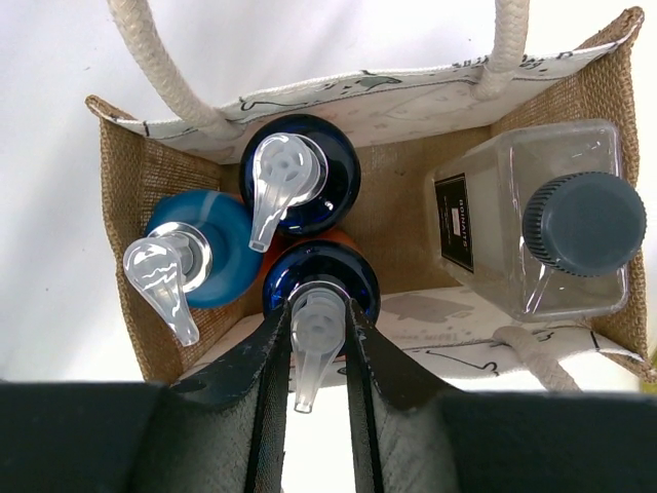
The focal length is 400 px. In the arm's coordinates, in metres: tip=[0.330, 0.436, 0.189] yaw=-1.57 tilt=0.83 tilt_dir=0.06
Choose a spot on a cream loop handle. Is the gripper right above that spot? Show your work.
Cream loop handle: at (133, 15)
Where the gripper would land: (318, 304)
Gap right in the picture ~ -0.048 m
Gap up in the picture ~ 0.084 m
Picture right, in the arm's axes = (cos(yaw), sin(yaw)) = (cos(-1.57), sin(-1.57)) = (0.001, -1.000)
Picture up, in the arm's axes = (-sin(yaw), cos(yaw)) = (1.000, 0.001)
Move = gap right * picture right + gap up * picture up = -0.048 * (0.001, -1.000) + 0.084 * (1.000, 0.001) = (0.084, 0.048) m
New position = tip + move = (0.330, 0.436) + (0.084, 0.048) = (0.414, 0.484) m
Distance to move = sqrt(0.084**2 + 0.048**2) = 0.097 m
Lined up (within 0.02 m)? 0.097 >= 0.02, so no
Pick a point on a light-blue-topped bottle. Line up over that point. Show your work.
Light-blue-topped bottle: at (195, 261)
Where the gripper would land: (318, 304)
Gap right in the picture ~ -0.045 m
Gap up in the picture ~ 0.015 m
Picture right, in the arm's axes = (cos(yaw), sin(yaw)) = (cos(-1.57), sin(-1.57)) = (0.001, -1.000)
Picture up, in the arm's axes = (-sin(yaw), cos(yaw)) = (1.000, 0.001)
Move = gap right * picture right + gap up * picture up = -0.045 * (0.001, -1.000) + 0.015 * (1.000, 0.001) = (0.015, 0.045) m
New position = tip + move = (0.330, 0.436) + (0.015, 0.045) = (0.345, 0.481) m
Distance to move = sqrt(0.015**2 + 0.045**2) = 0.047 m
Already lined up (within 0.02 m)? 0.047 >= 0.02, so no
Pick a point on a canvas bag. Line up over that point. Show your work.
Canvas bag: at (479, 98)
Where the gripper would land: (318, 304)
Gap right in the picture ~ 0.065 m
Gap up in the picture ~ 0.084 m
Picture right, in the arm's axes = (cos(yaw), sin(yaw)) = (cos(-1.57), sin(-1.57)) = (0.001, -1.000)
Picture up, in the arm's axes = (-sin(yaw), cos(yaw)) = (1.000, 0.001)
Move = gap right * picture right + gap up * picture up = 0.065 * (0.001, -1.000) + 0.084 * (1.000, 0.001) = (0.084, -0.065) m
New position = tip + move = (0.330, 0.436) + (0.084, -0.065) = (0.414, 0.371) m
Distance to move = sqrt(0.084**2 + (-0.065)**2) = 0.106 m
Already lined up (within 0.02 m)? 0.106 >= 0.02, so no
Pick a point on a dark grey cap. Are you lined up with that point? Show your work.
Dark grey cap: at (585, 218)
Where the gripper would land: (318, 304)
Gap right in the picture ~ 0.088 m
Gap up in the picture ~ 0.033 m
Picture right, in the arm's axes = (cos(yaw), sin(yaw)) = (cos(-1.57), sin(-1.57)) = (0.001, -1.000)
Picture up, in the arm's axes = (-sin(yaw), cos(yaw)) = (1.000, 0.001)
Move = gap right * picture right + gap up * picture up = 0.088 * (0.001, -1.000) + 0.033 * (1.000, 0.001) = (0.033, -0.088) m
New position = tip + move = (0.330, 0.436) + (0.033, -0.088) = (0.363, 0.348) m
Distance to move = sqrt(0.033**2 + (-0.088)**2) = 0.094 m
Lined up (within 0.02 m)? 0.094 >= 0.02, so no
